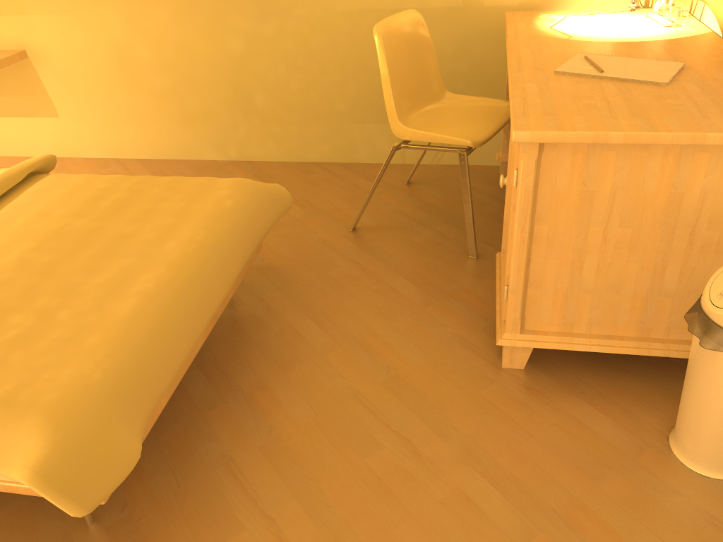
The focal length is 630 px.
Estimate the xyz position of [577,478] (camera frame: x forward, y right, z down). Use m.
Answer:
(1.47, 0.51, 0.49)

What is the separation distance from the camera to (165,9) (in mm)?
2912

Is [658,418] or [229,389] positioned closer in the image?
[658,418]

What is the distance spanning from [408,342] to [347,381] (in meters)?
0.25

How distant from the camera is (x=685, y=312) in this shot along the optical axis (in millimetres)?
1629

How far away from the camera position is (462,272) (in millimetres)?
2250

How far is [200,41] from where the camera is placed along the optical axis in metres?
2.96

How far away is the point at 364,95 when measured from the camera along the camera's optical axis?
117 inches

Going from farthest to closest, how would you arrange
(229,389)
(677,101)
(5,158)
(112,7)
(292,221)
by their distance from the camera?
(5,158), (112,7), (292,221), (229,389), (677,101)

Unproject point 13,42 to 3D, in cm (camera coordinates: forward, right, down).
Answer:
(314, -174, -114)

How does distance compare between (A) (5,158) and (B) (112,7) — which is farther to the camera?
(A) (5,158)

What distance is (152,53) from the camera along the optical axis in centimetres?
304

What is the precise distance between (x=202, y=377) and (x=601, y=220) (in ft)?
3.89

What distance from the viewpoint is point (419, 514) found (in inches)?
55.6

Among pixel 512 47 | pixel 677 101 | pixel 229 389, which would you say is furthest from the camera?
pixel 512 47

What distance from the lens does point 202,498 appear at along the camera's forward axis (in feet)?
4.86

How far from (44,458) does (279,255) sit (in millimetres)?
1393

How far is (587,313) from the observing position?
5.52 ft

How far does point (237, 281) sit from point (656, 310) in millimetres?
1188

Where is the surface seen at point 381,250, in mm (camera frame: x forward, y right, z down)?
(2408, 77, -77)

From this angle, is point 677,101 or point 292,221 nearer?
point 677,101

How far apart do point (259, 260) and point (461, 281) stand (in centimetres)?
77

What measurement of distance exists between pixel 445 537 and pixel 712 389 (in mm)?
656
